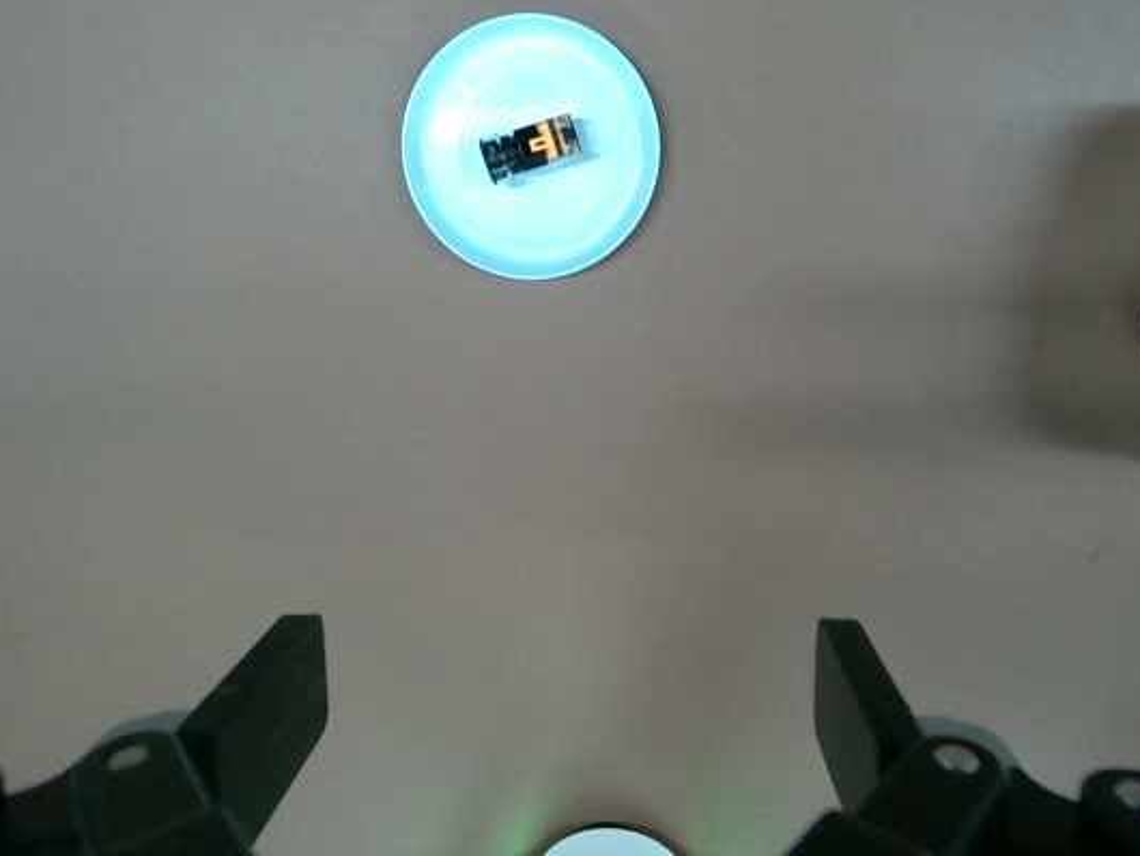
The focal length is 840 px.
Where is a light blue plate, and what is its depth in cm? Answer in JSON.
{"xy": [523, 69], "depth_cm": 59.4}
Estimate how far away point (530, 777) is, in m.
0.720
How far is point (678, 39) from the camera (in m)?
0.593
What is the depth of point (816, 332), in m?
0.632
